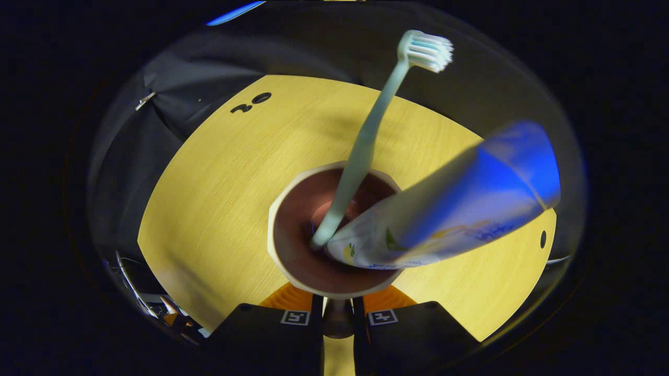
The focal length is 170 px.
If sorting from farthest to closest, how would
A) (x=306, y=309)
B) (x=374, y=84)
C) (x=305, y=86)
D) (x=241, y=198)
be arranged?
(x=305, y=86) → (x=374, y=84) → (x=241, y=198) → (x=306, y=309)

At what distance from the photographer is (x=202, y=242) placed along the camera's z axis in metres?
0.220

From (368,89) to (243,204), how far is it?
0.387 m

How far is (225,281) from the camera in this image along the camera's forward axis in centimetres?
19.5

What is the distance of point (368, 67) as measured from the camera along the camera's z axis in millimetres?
251

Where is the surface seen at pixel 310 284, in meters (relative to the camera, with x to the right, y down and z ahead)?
(-0.015, 0.061, 0.084)

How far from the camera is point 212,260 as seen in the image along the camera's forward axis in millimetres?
208

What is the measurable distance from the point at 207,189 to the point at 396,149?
0.358 m

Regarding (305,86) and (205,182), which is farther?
(305,86)

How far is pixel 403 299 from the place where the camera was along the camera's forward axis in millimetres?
75

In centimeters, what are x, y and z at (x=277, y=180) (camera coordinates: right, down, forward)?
(-9.1, -2.1, 25.1)

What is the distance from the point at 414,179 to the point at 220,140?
15.99 inches

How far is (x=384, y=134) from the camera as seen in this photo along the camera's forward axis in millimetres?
270

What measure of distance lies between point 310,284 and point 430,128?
34.2 cm

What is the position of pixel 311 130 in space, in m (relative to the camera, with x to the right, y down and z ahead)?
(-0.043, -0.128, 0.284)

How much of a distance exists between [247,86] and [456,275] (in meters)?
0.748

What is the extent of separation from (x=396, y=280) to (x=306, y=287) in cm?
16.1

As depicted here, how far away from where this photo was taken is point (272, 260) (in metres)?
0.207

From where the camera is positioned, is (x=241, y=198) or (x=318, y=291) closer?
(x=318, y=291)

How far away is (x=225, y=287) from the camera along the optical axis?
190 millimetres

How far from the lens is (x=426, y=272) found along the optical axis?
0.605ft

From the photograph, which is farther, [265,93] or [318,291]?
[265,93]

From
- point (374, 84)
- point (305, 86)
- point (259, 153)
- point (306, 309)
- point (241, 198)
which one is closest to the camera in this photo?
point (306, 309)
